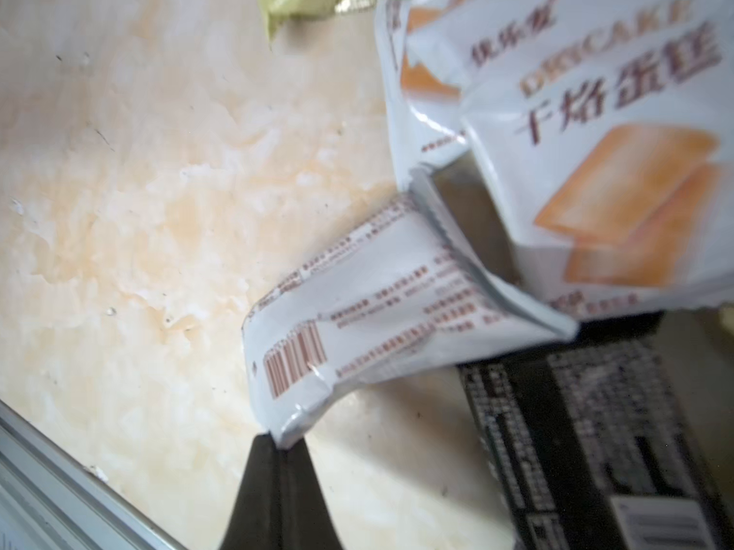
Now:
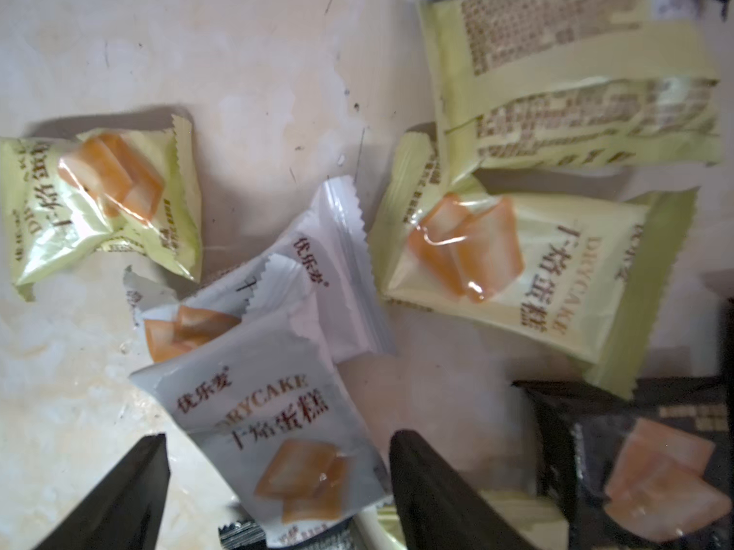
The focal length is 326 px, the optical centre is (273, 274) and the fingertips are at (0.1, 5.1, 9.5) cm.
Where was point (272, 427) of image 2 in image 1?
[605, 94]
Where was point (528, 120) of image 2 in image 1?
out of view
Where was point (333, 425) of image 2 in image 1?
[718, 98]
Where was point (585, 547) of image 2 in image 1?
out of view
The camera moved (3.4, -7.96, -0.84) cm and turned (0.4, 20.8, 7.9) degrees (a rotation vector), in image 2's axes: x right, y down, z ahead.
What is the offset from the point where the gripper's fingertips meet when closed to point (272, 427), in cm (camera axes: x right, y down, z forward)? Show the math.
Match in image 1: (605, 94)
Lens distortion: small
Without the rotation = (605, 94) rotated by (-0.4, -20.8, -7.9) degrees = (403, 109)
Disparity in y = 109 − 427 = -318 px
Pixels from centre = 109 − 274 = -165 px
Depth = (focal length × move down − pixels from centre × move ahead) / disparity = (326 × (-7.96) − (-165) × (-0.84)) / (-318) = (-2594.96 − 138.6) / (-318) = -2733.56 / (-318) = 8.6 cm
Right of the camera ≈ 0.0 cm
Down from the camera ≈ 3.7 cm
From the fingertips = (right, down, depth) − fingertips = (0.0, 3.7, 8.6) − (0.1, 5.1, 9.5) = (-0.1, -1.4, -0.9) cm
Between the fingers? maybe
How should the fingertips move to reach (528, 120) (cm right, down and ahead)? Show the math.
Match in image 1: out of view, so can't triangulate
Depth by eye ≈ 8.1 cm
Right of the camera ≈ 6.3 cm
Down from the camera ≈ -3.6 cm
From the fingertips = (right, down, depth) − fingertips = (6.3, -3.6, 8.1) − (0.1, 5.1, 9.5) = (6.2, -8.7, -1.4) cm
Between the fingers? no
